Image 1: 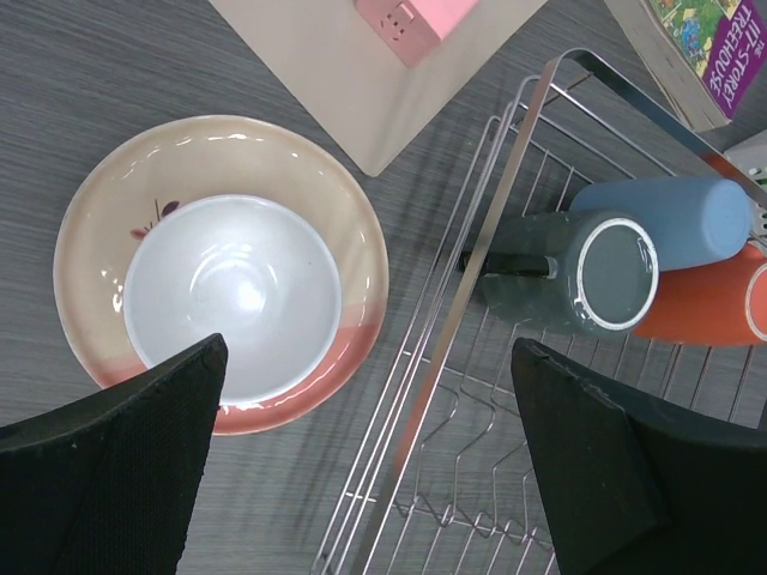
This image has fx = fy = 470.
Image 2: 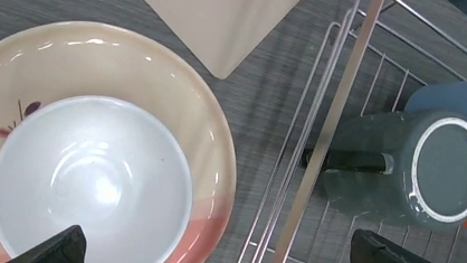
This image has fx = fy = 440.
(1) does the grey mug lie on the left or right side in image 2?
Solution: right
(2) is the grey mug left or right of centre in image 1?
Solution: right
